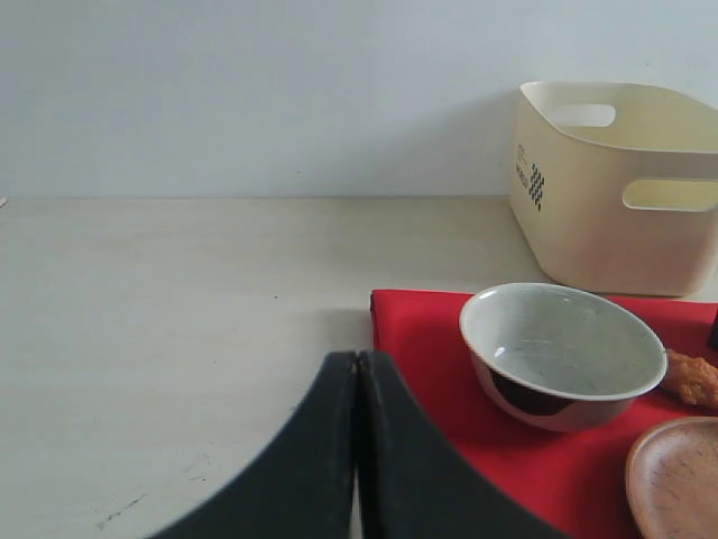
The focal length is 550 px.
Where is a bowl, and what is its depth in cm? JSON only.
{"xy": [560, 352], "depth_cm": 39.2}
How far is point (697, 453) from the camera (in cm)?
32.4
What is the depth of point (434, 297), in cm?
45.8
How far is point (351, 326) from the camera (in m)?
0.453
